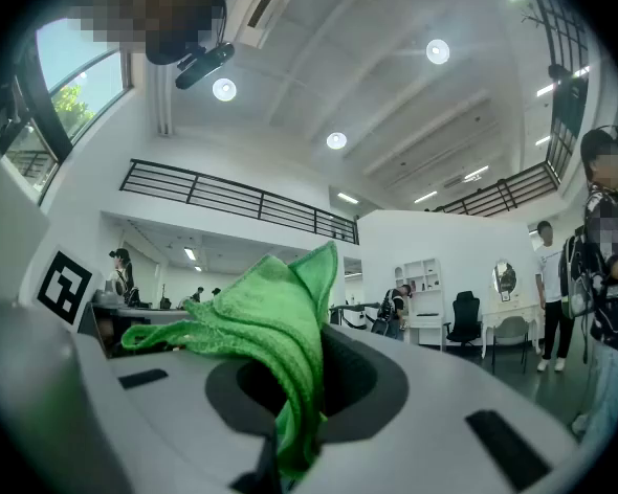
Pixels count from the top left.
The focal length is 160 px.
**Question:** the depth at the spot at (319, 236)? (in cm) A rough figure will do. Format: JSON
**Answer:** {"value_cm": 383}

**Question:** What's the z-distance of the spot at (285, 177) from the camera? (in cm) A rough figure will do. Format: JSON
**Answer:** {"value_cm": 407}

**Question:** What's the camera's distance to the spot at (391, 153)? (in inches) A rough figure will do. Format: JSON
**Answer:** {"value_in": 186}

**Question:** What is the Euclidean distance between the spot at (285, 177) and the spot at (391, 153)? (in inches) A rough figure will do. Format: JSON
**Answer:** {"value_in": 153}

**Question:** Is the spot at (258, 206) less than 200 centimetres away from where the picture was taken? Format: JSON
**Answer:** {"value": false}

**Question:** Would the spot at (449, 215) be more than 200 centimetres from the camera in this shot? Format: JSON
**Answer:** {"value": true}

